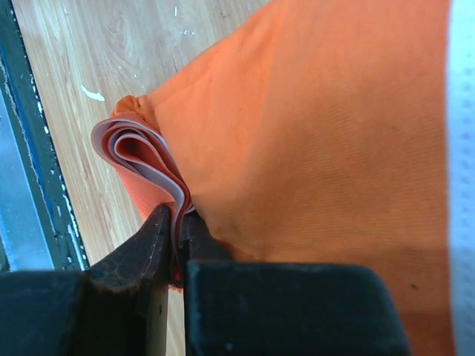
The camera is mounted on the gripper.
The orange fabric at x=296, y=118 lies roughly 8.9 cm from the fingertips.
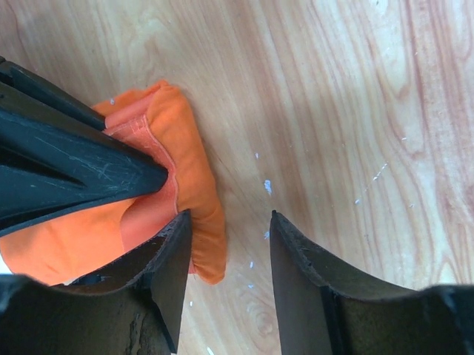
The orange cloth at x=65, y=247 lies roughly 9.8 cm from the fingertips.
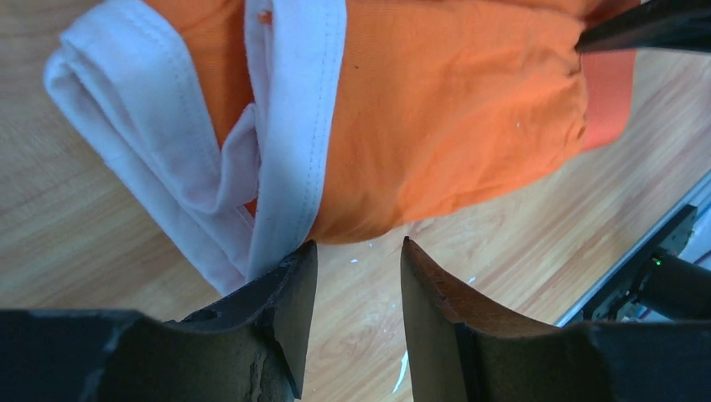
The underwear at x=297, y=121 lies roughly 6.6 cm from the fingertips.
